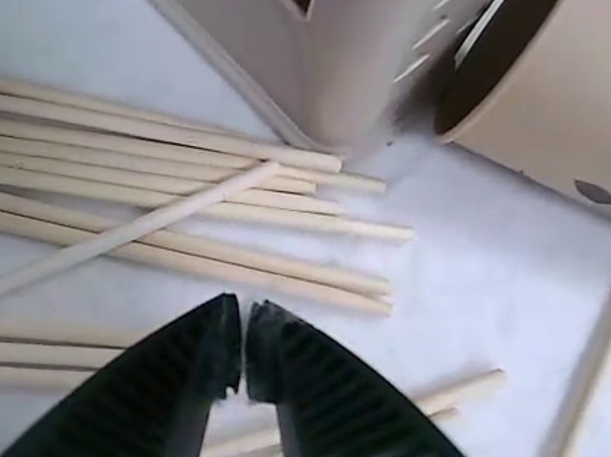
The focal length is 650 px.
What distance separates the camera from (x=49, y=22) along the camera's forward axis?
0.223 meters

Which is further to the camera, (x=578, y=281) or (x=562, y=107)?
(x=578, y=281)

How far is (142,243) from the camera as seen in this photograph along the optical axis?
0.199 m

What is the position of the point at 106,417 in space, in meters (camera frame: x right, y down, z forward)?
(-0.031, 0.029, 0.099)

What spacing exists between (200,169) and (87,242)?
0.042 m

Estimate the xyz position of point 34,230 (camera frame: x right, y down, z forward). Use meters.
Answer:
(-0.081, 0.001, 0.193)

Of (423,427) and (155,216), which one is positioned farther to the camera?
(155,216)

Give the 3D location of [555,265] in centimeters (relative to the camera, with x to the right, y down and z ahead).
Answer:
(8.3, 1.2, 22.0)

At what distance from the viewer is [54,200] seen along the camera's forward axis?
19.9 cm

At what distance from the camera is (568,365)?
8.20 inches

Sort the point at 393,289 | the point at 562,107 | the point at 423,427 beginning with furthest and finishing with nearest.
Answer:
the point at 393,289 > the point at 562,107 > the point at 423,427

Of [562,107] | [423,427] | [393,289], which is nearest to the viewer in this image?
[423,427]

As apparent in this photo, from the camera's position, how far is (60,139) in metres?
0.204

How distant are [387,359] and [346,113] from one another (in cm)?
7.5

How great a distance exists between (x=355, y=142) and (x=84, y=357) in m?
0.106

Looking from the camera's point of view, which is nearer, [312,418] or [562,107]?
[312,418]

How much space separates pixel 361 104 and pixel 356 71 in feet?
0.056

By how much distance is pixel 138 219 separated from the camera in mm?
198

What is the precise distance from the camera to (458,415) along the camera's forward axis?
0.197 metres

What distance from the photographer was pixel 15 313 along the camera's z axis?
18.7cm

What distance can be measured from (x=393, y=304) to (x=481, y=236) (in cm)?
4.0

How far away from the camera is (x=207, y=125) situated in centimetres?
21.7

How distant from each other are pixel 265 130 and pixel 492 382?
4.26 inches
